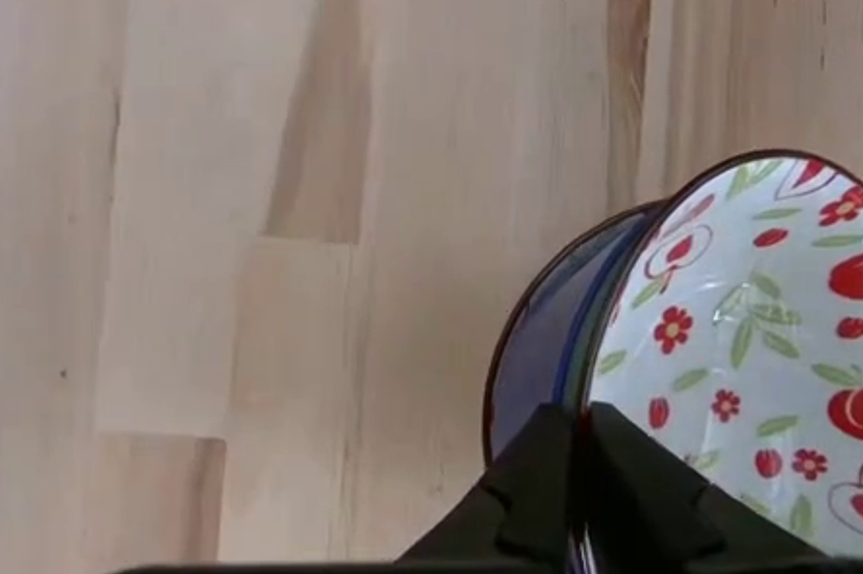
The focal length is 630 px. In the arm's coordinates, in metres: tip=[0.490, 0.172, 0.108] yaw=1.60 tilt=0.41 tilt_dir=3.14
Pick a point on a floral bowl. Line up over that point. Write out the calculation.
Floral bowl: at (780, 361)
Spot straight below the gripper: (545, 390)
Error right in the picture ≈ 0.054 m
Error up in the picture ≈ 0.011 m
Picture right, in the arm's axes = (cos(yaw), sin(yaw)) = (cos(1.60), sin(1.60)) = (-0.029, 1.000)
Picture up, in the arm's axes = (-sin(yaw), cos(yaw)) = (-1.000, -0.029)
Move = error right * picture right + error up * picture up = 0.054 * (-0.029, 1.000) + 0.011 * (-1.000, -0.029) = (-0.013, 0.054) m
Target = tip + move = (0.490, 0.172) + (-0.013, 0.054) = (0.477, 0.226) m
Distance to move = sqrt((-0.013)^2 + 0.054^2) = 0.056 m
Lined up to begin with (within 0.02 m)? 0.056 >= 0.02, so no
